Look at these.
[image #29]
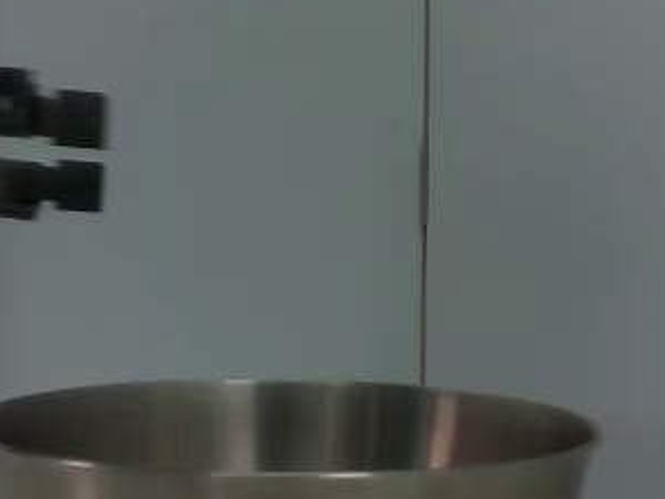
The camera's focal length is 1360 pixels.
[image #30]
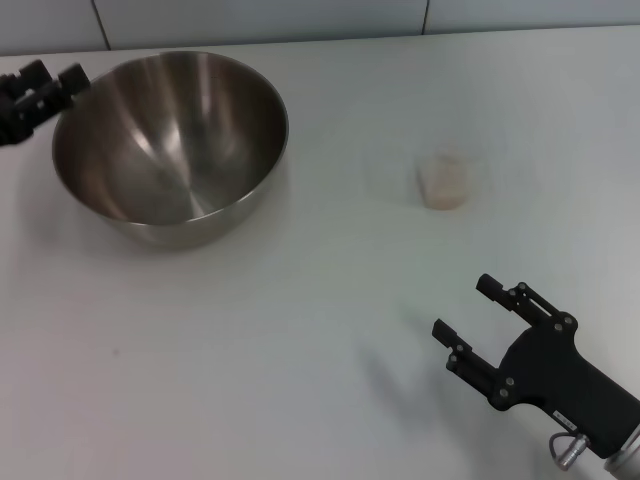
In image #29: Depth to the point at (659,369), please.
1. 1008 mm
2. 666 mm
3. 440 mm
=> 2
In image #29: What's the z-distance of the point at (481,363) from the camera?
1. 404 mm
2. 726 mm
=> 2
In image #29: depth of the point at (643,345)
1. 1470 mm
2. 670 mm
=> 2
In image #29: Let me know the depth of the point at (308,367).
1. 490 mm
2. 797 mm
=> 2
